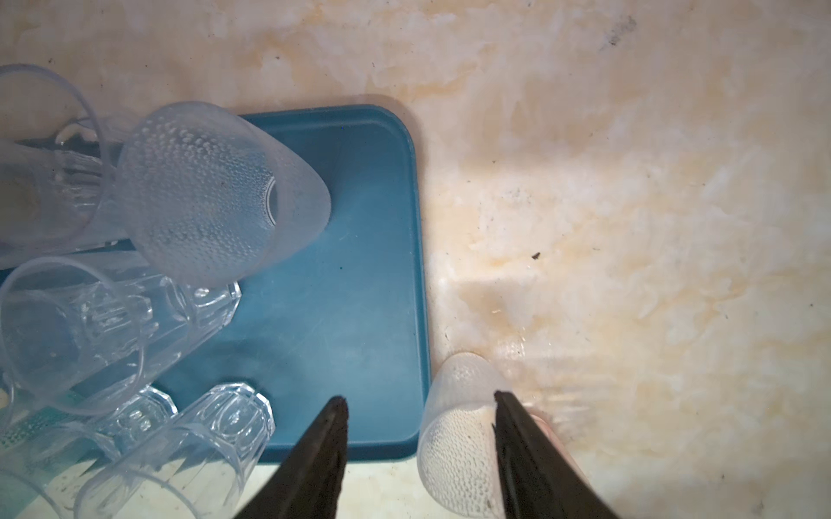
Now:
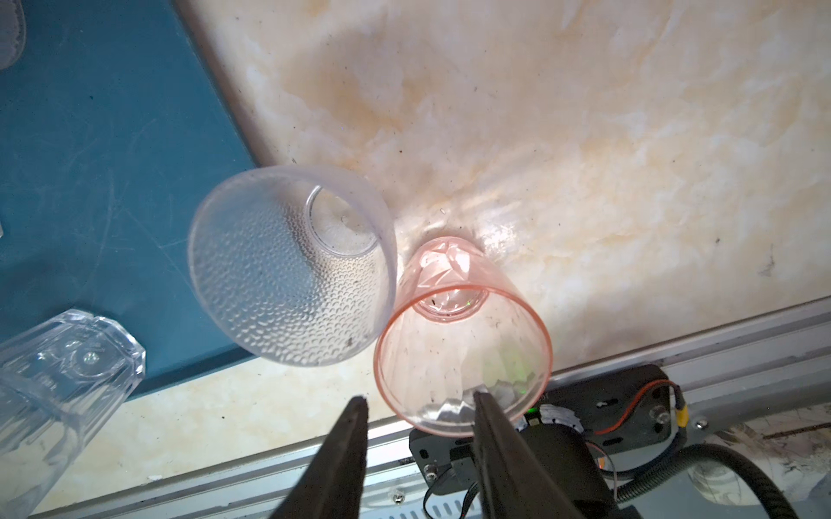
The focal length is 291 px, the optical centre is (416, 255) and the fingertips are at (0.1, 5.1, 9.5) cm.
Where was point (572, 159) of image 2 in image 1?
[630, 392]
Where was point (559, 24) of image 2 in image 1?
[637, 315]
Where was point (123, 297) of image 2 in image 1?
[284, 386]
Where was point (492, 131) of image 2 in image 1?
[581, 359]
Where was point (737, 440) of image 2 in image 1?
out of view
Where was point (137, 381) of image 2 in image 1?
[262, 449]
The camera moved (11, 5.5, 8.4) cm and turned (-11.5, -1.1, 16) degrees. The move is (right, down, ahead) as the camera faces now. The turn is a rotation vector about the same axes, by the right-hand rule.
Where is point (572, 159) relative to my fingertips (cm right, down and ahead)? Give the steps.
Same point in image 1: (630, 392)
Lens distortion: small, but non-square pixels can throw off triangulation
Depth ~ 16.8 cm
Right of the camera ~ 9.0 cm
Down from the camera ~ -5.2 cm
Offset = (right, down, depth) - fingertips = (9.0, -5.2, 16.8) - (0.1, 5.1, 9.5) = (8.9, -10.3, 7.3) cm
Between the fingers? no
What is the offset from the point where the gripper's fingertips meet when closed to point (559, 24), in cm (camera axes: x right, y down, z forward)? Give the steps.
Same point in image 1: (637, 315)
Lens distortion: small, but non-square pixels can throw off triangulation
Depth ~ 14.6 cm
Right of the camera ~ 7.1 cm
Down from the camera ~ -10.9 cm
Offset = (right, down, depth) - fingertips = (7.1, -10.9, 14.6) - (0.1, 5.1, 9.5) = (7.0, -16.0, 5.1) cm
Between the fingers? no
